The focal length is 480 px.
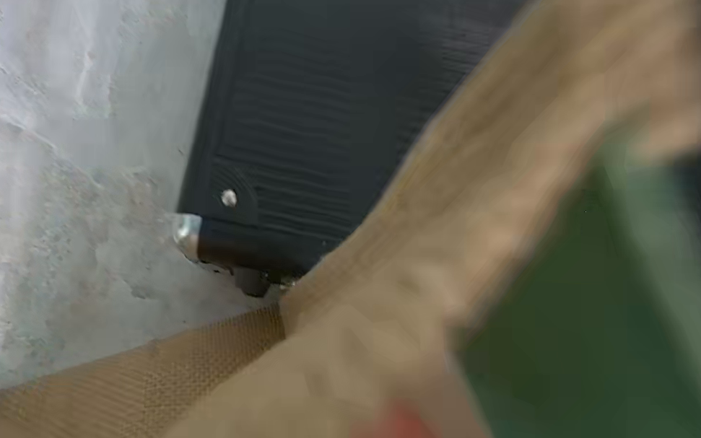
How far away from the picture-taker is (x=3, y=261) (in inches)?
9.46

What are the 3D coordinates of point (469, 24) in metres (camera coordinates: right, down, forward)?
(0.054, -0.084, 0.232)

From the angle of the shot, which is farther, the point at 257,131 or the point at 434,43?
the point at 434,43

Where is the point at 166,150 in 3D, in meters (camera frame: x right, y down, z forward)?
(-0.104, -0.036, 0.263)

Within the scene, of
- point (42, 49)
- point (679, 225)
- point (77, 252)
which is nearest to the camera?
point (679, 225)

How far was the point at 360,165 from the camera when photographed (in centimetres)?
21.3

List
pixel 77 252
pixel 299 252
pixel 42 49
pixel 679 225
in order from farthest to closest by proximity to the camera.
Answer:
pixel 42 49, pixel 77 252, pixel 679 225, pixel 299 252

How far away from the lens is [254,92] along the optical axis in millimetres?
212

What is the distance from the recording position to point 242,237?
19.7 centimetres

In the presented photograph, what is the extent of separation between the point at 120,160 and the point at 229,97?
9.2 cm

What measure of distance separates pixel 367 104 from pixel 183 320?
0.455ft

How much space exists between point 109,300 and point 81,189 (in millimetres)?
60

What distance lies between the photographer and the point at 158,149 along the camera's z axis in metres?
0.262

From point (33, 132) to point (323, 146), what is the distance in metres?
0.173

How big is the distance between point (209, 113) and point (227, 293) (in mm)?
92

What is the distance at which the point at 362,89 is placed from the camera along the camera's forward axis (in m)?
0.220

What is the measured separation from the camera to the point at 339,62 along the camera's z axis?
221 millimetres

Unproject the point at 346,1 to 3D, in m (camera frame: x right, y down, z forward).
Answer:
(-0.003, -0.095, 0.227)

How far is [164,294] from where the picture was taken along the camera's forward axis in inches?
9.75

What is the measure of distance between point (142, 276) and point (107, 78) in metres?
0.111

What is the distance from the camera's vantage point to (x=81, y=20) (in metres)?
0.273

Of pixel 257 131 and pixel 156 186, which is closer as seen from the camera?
pixel 257 131
